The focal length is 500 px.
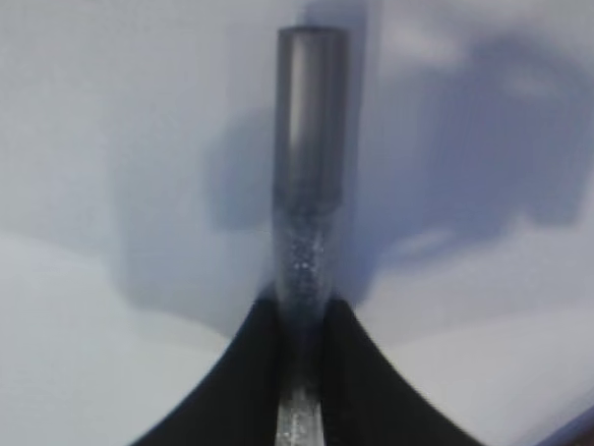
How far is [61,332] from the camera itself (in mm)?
122

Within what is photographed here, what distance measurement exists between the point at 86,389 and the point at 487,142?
113mm

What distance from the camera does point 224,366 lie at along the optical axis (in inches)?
3.51

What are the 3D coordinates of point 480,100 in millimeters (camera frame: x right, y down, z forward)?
(36, -24, 97)

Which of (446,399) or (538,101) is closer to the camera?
(538,101)

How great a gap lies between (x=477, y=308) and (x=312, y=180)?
0.052 meters

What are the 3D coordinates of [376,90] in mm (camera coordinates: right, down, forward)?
(15, -26, 96)

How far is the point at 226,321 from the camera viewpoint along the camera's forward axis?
0.121 m

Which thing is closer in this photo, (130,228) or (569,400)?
(130,228)

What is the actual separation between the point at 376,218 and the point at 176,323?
54mm

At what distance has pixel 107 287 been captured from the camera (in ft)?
0.382

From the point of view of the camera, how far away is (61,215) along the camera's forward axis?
10.8 centimetres

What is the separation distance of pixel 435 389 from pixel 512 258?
0.041 m

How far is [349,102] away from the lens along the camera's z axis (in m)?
0.097

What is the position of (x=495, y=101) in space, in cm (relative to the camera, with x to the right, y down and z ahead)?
(3.8, -2.4, 9.7)

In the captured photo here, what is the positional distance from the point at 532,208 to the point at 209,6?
0.077 metres

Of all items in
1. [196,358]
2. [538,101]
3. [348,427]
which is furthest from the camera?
[196,358]

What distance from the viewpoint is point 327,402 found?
105mm

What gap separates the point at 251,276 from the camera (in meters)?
0.115

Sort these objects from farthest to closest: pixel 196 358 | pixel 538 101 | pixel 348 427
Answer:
pixel 196 358 > pixel 538 101 > pixel 348 427

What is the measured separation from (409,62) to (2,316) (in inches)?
4.26

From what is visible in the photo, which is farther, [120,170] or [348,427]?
[120,170]

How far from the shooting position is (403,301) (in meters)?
0.118
